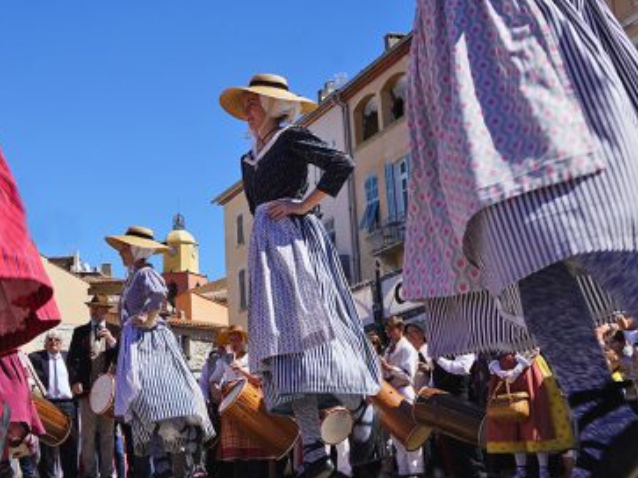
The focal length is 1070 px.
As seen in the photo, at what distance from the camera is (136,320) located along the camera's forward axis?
26.3 feet

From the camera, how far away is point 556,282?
2.53 metres

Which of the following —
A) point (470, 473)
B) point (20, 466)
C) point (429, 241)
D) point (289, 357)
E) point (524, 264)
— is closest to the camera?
point (524, 264)

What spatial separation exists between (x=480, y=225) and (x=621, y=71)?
0.56 metres

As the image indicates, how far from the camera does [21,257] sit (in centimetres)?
326

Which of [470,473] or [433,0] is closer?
[433,0]

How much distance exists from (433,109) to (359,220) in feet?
112

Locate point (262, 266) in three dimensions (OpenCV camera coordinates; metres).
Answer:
(-0.29, 0.14, 5.51)

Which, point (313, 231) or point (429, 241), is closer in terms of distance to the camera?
point (429, 241)

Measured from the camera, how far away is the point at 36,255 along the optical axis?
3.33 meters

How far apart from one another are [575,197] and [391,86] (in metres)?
33.5

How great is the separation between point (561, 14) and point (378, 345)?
1095cm

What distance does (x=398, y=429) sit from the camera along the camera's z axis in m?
9.46

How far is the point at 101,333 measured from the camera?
12.2m

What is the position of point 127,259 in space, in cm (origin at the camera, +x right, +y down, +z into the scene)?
(-151, 16, 840)

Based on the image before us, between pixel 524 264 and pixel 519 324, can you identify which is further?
pixel 519 324

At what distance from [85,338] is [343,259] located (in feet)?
82.9

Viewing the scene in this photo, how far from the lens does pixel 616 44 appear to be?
2.68m

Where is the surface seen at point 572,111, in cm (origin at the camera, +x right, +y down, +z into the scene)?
(57, -29, 246)

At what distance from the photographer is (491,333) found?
294 centimetres

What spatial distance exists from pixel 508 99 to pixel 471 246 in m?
0.36

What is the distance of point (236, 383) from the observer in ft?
35.3

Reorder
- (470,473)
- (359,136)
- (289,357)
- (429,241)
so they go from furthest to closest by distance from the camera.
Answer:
(359,136), (470,473), (289,357), (429,241)
